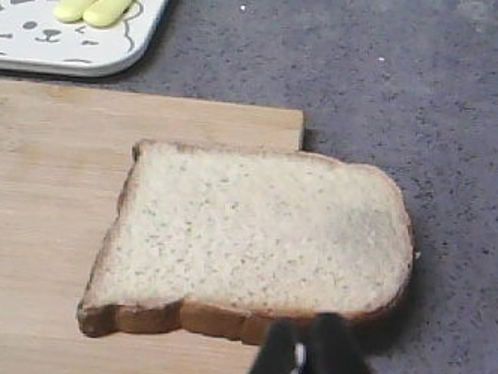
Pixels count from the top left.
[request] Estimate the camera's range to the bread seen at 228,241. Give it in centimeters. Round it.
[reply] 33 cm
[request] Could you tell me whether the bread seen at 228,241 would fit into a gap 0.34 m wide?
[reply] yes
